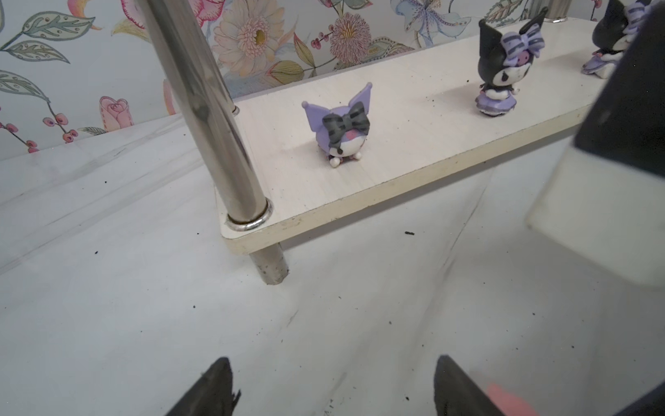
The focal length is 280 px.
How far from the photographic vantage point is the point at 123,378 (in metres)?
0.184

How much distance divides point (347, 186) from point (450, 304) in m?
0.106

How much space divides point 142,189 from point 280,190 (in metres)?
0.235

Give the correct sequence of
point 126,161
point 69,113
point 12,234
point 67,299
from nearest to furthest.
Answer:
1. point 67,299
2. point 12,234
3. point 126,161
4. point 69,113

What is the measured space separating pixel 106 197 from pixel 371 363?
1.151ft

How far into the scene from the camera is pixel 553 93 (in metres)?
0.248

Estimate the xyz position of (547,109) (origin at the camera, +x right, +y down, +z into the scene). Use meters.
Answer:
(0.179, -0.076, 0.231)

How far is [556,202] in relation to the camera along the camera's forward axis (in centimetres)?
6.2

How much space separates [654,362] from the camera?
0.155 metres

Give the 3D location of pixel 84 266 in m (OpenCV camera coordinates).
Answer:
(-0.231, 0.051, 0.258)

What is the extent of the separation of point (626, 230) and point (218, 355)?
0.210 m

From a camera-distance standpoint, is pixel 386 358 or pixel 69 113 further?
pixel 69 113

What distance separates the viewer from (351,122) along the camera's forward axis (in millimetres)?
181

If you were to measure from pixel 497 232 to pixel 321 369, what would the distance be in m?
0.175

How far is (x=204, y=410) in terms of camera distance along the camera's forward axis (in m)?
0.073

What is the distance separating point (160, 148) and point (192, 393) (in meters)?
0.408

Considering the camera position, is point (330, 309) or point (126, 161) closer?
point (330, 309)

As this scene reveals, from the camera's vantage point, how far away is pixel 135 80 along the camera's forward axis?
1.566 feet

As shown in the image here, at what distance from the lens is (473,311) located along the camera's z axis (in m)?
0.188

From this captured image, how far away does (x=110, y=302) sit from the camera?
0.744 ft

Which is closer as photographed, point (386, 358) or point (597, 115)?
point (597, 115)

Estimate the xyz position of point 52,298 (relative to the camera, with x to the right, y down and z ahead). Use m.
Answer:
(-0.241, 0.073, 0.237)

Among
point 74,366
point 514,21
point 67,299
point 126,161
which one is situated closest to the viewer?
point 74,366
